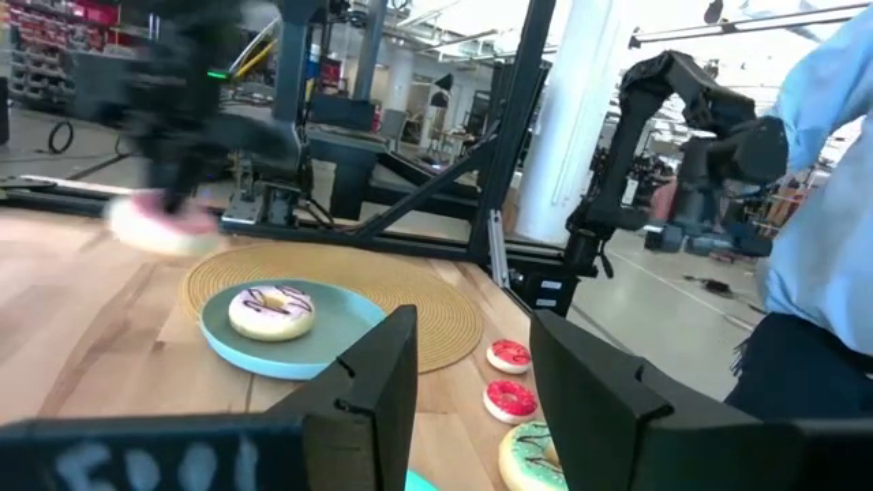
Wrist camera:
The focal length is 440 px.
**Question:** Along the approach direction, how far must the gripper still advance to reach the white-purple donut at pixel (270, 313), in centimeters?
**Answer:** 22.4 centimeters forward.

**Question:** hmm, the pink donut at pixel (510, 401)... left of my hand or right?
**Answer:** Hmm, right.

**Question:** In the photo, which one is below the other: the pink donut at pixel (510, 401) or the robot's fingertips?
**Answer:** In the photo, the pink donut at pixel (510, 401) is below the robot's fingertips.

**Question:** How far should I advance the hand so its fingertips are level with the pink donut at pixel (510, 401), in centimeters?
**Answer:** 19.0 centimeters or so.

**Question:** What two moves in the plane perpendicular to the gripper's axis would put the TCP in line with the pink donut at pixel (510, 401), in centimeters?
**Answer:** It's 4.5 centimeters right and 17.7 centimeters down in the gripper's frame.

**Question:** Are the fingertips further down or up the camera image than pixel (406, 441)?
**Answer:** In the camera image, the fingertips appear further up.

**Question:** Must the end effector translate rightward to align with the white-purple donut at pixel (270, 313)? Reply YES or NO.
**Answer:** NO

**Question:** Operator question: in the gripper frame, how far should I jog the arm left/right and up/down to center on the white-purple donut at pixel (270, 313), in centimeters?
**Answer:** Go 15.0 centimeters left and 11.6 centimeters down.

